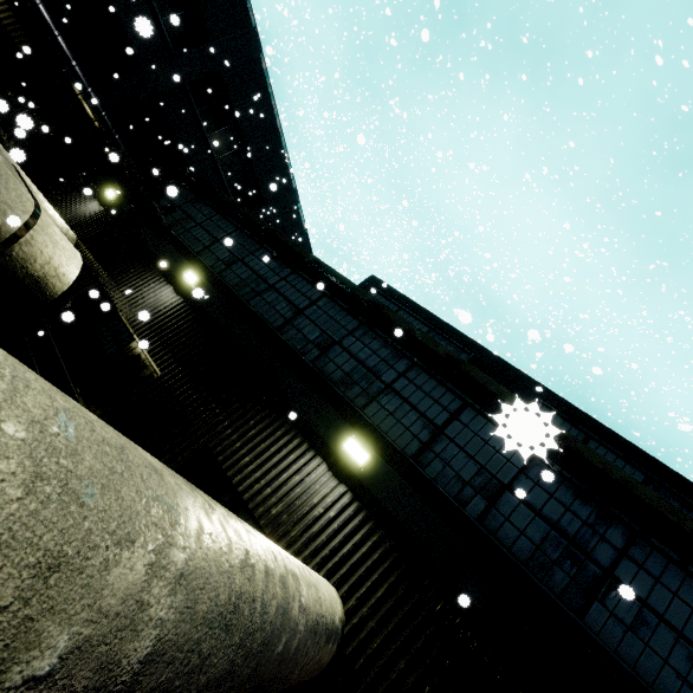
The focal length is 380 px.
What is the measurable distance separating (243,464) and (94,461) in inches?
215

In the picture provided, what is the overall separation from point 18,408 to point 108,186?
15192 mm

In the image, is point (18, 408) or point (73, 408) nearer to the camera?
point (18, 408)

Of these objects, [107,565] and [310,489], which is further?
[310,489]

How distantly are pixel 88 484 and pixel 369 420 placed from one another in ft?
18.4

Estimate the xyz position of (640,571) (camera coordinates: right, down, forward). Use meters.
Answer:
(3.68, 2.81, 4.82)

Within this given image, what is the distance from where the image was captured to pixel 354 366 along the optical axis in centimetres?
724

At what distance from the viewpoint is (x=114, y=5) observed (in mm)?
13766

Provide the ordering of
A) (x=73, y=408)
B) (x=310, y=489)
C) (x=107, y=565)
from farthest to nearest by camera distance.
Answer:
1. (x=310, y=489)
2. (x=73, y=408)
3. (x=107, y=565)

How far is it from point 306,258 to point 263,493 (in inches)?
210

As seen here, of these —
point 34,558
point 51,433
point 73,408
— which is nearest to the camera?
point 34,558

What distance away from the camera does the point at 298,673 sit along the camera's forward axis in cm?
320

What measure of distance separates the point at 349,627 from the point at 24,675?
485cm

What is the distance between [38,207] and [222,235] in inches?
174

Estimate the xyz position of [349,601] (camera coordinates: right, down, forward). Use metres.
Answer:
(0.04, 3.25, 4.90)

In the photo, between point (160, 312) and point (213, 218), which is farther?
point (213, 218)

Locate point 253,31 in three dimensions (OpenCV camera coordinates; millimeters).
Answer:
(-4246, -14471, 17009)

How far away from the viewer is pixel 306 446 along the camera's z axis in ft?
20.4

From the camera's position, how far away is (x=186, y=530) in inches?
56.6

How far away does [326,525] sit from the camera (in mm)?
5473

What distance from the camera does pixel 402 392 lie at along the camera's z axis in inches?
267

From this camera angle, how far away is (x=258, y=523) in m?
5.66

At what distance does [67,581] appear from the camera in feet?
2.92
